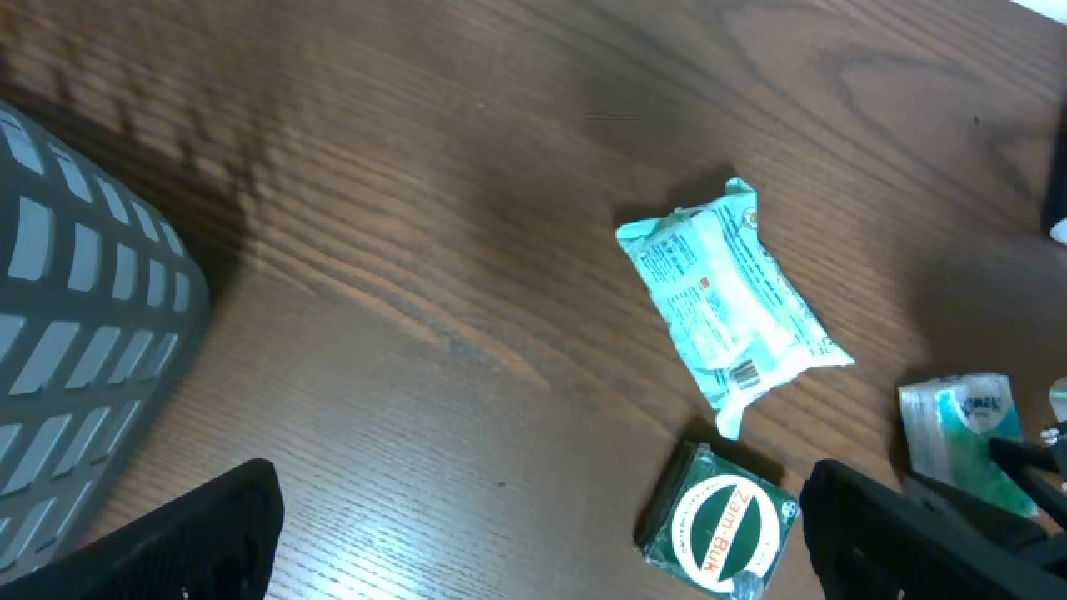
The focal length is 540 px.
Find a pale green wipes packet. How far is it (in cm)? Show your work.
Position in the image: (751, 339)
Edge pixels: (678, 210), (779, 383)
Span in pixels = √((779 − 678)² + (383 − 210)²) = 200 px
Actual span ≈ 10.1 cm
Depth = focal length × actual span ÷ span in pixels = 540 × 10.1 ÷ 200 = 27.3 cm
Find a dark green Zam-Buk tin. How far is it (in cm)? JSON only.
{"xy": [712, 532], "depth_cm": 26.7}
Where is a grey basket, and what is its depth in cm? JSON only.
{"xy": [105, 307], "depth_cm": 17.9}
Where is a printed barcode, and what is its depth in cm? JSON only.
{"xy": [746, 375], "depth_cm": 27.2}
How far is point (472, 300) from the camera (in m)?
0.297
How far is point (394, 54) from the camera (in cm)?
31.2
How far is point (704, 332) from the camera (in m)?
0.282
